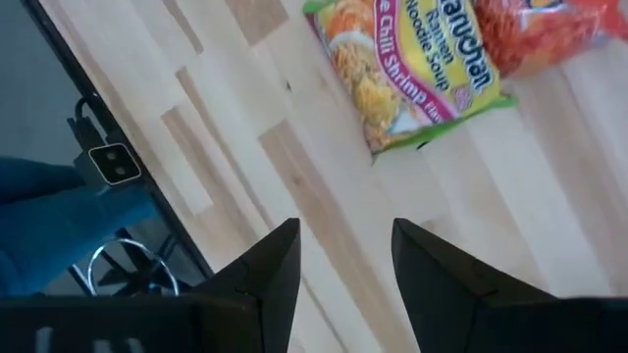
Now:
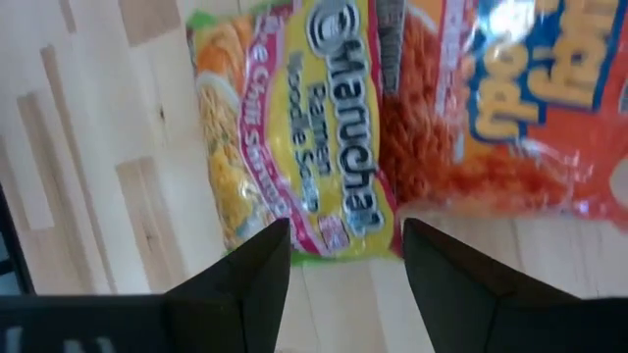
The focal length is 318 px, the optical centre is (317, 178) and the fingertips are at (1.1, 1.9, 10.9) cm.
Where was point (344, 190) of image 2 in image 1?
[465, 65]
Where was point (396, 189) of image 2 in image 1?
[492, 58]
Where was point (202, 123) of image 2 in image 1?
[338, 72]
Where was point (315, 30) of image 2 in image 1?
out of view
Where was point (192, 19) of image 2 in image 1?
[305, 7]
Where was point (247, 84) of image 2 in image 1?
[377, 29]
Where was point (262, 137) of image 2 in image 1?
[399, 57]
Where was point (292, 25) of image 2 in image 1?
out of view
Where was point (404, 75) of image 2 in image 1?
out of view
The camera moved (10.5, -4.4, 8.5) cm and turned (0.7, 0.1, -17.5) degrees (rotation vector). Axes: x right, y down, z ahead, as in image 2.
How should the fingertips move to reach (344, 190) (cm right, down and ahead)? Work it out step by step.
Match in image 1: (465, 65)
Lens distortion: small
With the camera's turn undone = (465, 65) rotated by (-0.7, -0.1, 17.5) degrees = (490, 119)
Shift in x = 490 − 344 = 146 px
Pixels from centre = 490 − 317 = 173 px
Depth = (focal length × move right − pixels from centre × move ahead) / shift = (318 × 10.5 − 173 × 8.5) / 146 = (3339 − 1470.5) / 146 = 1868.5 / 146 = 12.8 cm
Right of the camera = (x − centre x) × depth / focal length = (344 − 317) × 12.8 / 318 = 1.1 cm
Down from the camera = (y − centre y) × depth / focal length = (190 − 178) × 12.8 / 318 = 0.5 cm
From the fingertips = (right, down, depth) − fingertips = (1.1, 0.5, 12.8) − (1.1, 1.9, 10.9) = (0.0, -1.4, 1.9) cm
Is that point where the fingertips would close? no
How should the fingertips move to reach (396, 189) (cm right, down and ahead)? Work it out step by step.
Match in image 1: (492, 58)
Lens distortion: small
With the camera's turn undone = (492, 58) rotated by (-0.7, -0.1, 17.5) degrees = (518, 120)
Shift in x = 518 − 396 = 122 px
Pixels from centre = 518 − 317 = 201 px
Depth = (focal length × move right − pixels from centre × move ahead) / shift = (318 × 10.5 − 201 × 8.5) / 122 = (3339 − 1708.5) / 122 = 1630.5 / 122 = 13.4 cm
Right of the camera = (x − centre x) × depth / focal length = (396 − 317) × 13.4 / 318 = 3.3 cm
Down from the camera = (y − centre y) × depth / focal length = (189 − 178) × 13.4 / 318 = 0.5 cm
From the fingertips = (right, down, depth) − fingertips = (3.3, 0.5, 13.4) − (1.1, 1.9, 10.9) = (2.2, -1.4, 2.5) cm
Is that point where the fingertips would close? no
